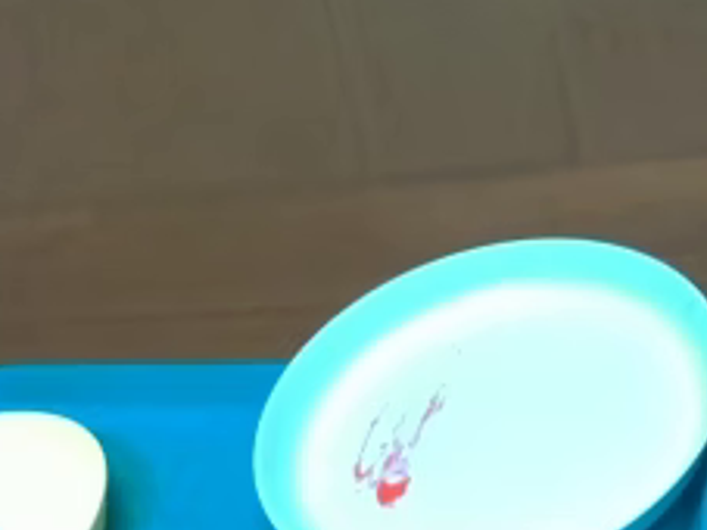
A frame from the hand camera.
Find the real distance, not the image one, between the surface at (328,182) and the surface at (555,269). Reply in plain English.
Measured point to point, the surface at (328,182) and the surface at (555,269) are 302 millimeters apart.
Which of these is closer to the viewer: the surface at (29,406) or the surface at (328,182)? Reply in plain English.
Checking the surface at (29,406) against the surface at (328,182), the one with less depth is the surface at (29,406).
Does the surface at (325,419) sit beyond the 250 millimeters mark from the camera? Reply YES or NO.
YES
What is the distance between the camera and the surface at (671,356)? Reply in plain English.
From the lens, the surface at (671,356) is about 391 millimeters away.
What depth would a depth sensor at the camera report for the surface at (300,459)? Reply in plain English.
The surface at (300,459) lies at roughly 415 millimeters from the camera.
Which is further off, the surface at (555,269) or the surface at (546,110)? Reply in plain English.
Of the surface at (555,269) and the surface at (546,110), the one farther from the camera is the surface at (546,110).
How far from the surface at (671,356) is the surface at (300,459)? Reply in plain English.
The surface at (671,356) lies at a distance from the surface at (300,459) of about 153 millimeters.
